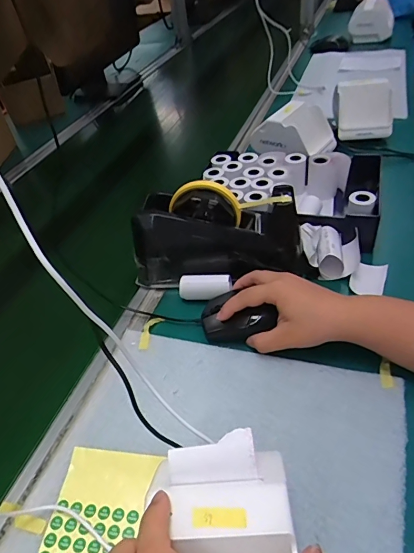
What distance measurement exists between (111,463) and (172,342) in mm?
138

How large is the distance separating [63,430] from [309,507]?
23.4 cm

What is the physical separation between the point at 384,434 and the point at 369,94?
570mm

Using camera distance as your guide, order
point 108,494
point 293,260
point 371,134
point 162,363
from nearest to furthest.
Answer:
point 108,494
point 162,363
point 293,260
point 371,134

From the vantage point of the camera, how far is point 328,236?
496 mm

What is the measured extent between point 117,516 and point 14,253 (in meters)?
0.592

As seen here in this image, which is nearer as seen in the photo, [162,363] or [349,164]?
[162,363]

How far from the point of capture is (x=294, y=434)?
359 mm

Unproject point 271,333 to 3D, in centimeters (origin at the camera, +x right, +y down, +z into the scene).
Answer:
(6.5, 5.7, 40.7)

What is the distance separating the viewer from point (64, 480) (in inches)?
13.69

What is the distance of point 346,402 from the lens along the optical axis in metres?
0.372

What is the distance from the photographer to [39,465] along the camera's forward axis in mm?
372

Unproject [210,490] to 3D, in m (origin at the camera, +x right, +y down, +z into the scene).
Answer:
(0.002, 0.132, 0.251)

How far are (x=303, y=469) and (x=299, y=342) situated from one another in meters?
0.114

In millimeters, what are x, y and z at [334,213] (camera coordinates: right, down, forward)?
(188, -93, 600)

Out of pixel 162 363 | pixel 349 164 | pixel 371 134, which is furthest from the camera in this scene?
pixel 371 134

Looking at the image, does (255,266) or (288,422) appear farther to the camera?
(255,266)

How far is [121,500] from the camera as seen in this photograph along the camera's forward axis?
1.093 feet

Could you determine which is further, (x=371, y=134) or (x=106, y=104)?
(x=106, y=104)

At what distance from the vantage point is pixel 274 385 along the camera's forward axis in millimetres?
394

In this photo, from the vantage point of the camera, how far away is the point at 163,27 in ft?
4.643

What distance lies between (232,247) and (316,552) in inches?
12.75

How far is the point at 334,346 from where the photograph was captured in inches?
15.77
